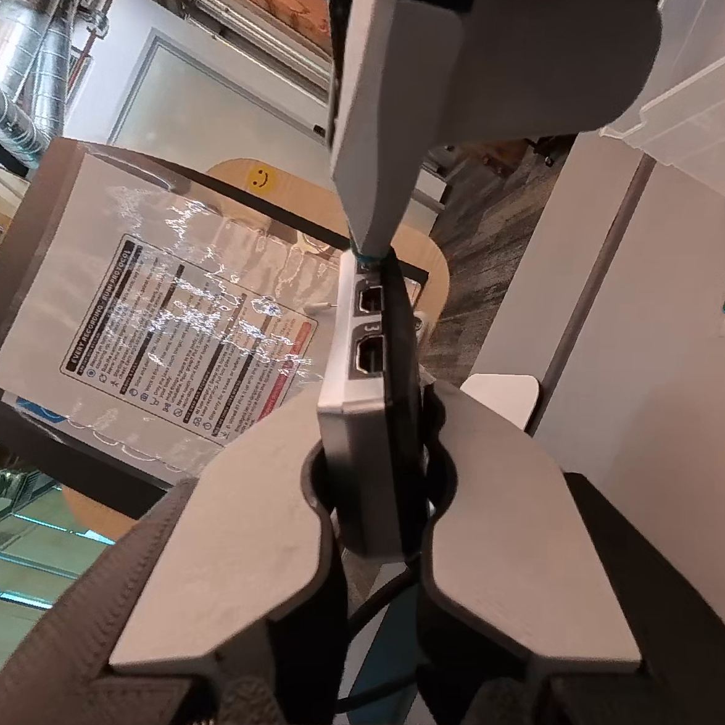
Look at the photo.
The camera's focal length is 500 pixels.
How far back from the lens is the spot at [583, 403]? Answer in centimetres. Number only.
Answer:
38.0
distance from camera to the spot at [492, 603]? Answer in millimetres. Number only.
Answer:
66
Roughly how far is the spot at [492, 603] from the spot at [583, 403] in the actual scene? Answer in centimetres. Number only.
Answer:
35.1
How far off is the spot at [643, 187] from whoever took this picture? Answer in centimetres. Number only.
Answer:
44.9
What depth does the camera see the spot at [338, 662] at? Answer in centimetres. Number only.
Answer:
49.1
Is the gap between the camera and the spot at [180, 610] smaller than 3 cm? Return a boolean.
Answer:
False
